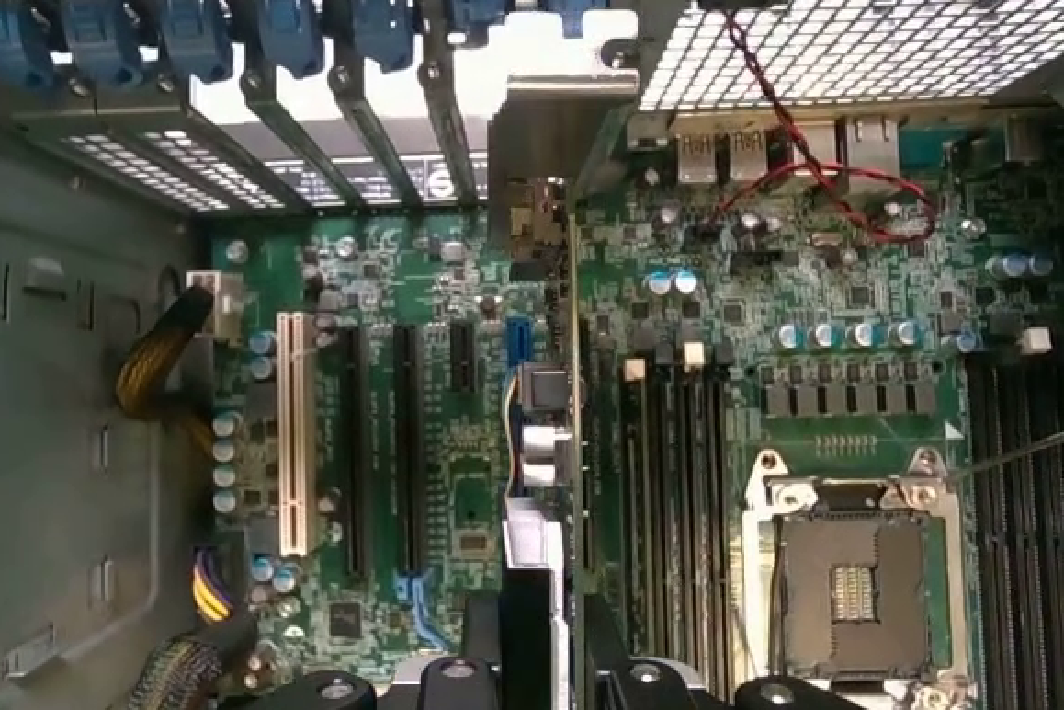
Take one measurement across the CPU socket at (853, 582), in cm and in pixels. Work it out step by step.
Actual span: about 7.8 cm
Opposite edges: (741, 584), (962, 581)
Span in pixels = sqrt((962 - 741)^2 + (584 - 581)^2) = 221 px
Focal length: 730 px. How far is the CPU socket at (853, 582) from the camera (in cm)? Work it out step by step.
Distance = focal length * actual span / span in pixels = 730 * 7.8 / 221 = 25.8 cm
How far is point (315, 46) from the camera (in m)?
0.15
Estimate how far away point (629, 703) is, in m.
0.10
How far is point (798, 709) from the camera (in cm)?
9.7
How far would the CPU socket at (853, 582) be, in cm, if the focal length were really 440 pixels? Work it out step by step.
Distance = focal length * actual span / span in pixels = 440 * 7.8 / 221 = 15.5 cm
